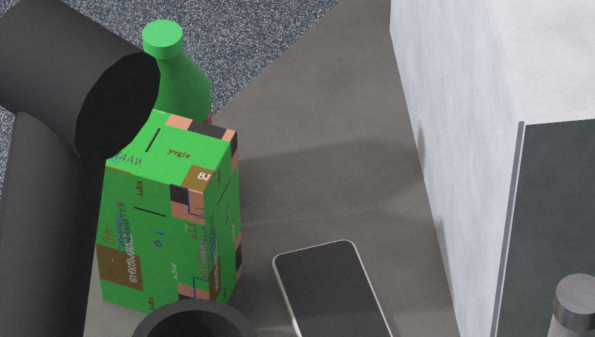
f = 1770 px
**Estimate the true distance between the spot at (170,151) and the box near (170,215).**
0.05 meters

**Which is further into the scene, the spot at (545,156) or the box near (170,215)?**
the box near (170,215)

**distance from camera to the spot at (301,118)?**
1.54 meters

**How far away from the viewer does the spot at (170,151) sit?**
1.29 meters

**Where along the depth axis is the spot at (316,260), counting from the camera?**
1.42 meters

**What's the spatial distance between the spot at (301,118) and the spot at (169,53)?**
0.24 meters

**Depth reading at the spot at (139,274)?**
1.36 meters

